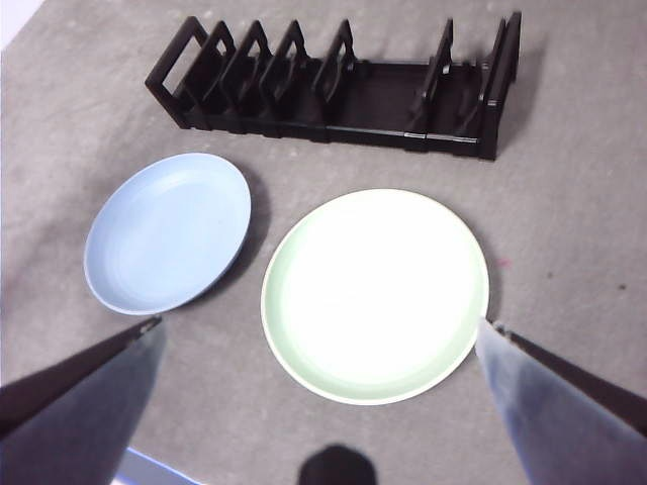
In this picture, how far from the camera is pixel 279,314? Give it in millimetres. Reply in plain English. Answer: Its depth is about 436 millimetres.
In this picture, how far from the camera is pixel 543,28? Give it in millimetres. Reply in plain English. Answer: Its depth is about 514 millimetres.
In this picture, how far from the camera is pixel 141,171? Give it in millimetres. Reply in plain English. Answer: Its depth is about 546 millimetres.
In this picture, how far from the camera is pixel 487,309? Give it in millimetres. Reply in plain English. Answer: Its depth is about 384 millimetres.
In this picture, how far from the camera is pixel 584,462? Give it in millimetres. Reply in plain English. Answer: Its depth is about 90 millimetres.
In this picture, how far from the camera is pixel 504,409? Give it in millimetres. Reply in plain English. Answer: Its depth is about 119 millimetres.
